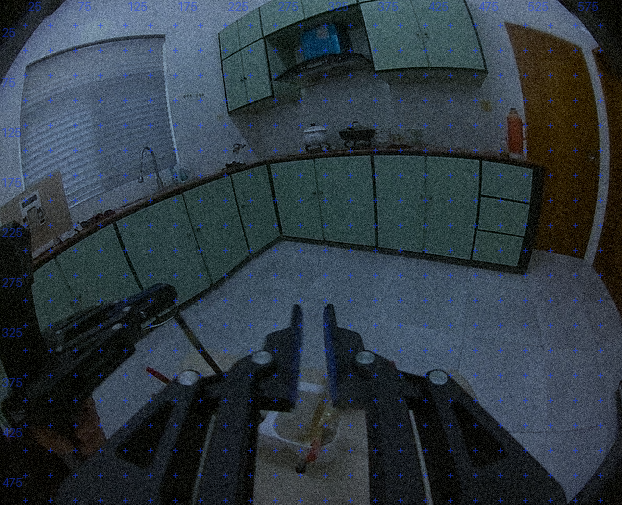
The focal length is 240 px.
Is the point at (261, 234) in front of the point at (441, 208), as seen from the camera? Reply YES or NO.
NO

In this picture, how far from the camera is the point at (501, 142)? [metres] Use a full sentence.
The image puts the point at (501, 142) at a depth of 1.02 metres.

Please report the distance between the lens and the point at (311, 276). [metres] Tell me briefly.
The point at (311, 276) sits 1.64 metres from the camera.

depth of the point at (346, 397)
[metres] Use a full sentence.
The camera is separated from the point at (346, 397) by 0.06 metres.

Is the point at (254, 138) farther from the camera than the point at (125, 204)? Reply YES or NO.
YES

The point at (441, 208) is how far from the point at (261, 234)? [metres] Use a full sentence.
The distance separating the point at (261, 234) and the point at (441, 208) is roughly 1.44 metres.

